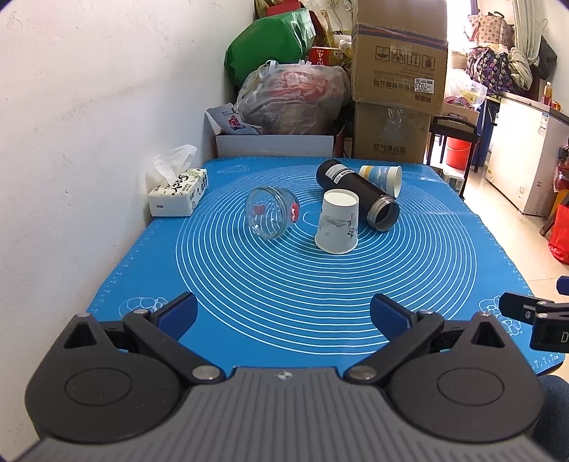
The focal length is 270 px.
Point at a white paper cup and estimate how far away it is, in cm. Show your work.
Location: (336, 235)
Endpoints: (335, 254), (338, 189)
Size in the image = √((338 − 335)² + (254 − 189)²) = 65 px
Physical size ≈ 9.6 cm
Distance = focal length × physical size / size in the image = 270 × 9.6 / 65 = 39.9 cm
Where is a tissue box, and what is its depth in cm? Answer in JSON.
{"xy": [176, 199], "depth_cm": 46.5}
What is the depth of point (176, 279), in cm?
34.8
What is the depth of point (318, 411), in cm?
4.7
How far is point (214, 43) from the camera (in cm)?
68.7
